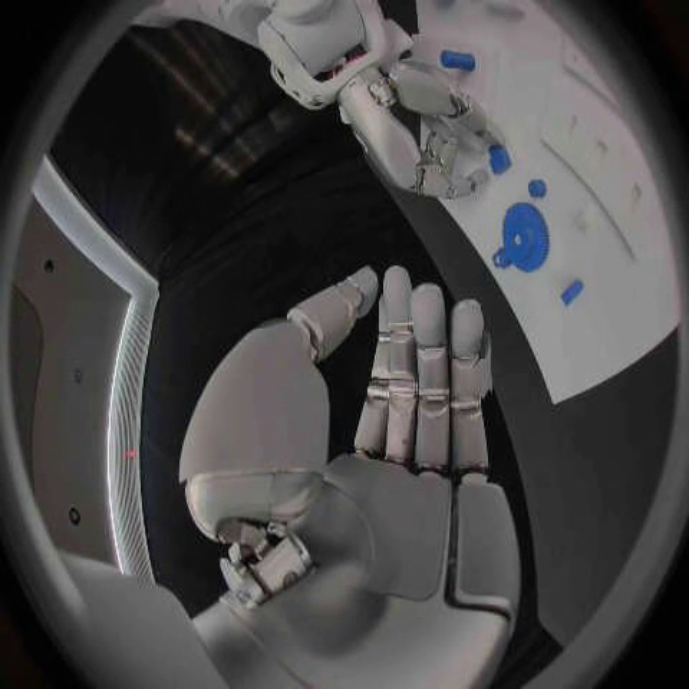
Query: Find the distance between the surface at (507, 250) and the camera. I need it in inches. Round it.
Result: Close to 6 inches.
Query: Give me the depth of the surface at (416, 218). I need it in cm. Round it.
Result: 41 centimeters or so.
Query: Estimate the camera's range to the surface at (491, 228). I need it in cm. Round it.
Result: About 20 centimeters from the camera.
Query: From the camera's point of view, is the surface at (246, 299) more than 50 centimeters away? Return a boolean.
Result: true
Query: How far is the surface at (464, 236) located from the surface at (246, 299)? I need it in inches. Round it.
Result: Roughly 36 inches in a straight line.
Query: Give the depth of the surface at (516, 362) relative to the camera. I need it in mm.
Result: Depth: 229 millimeters.
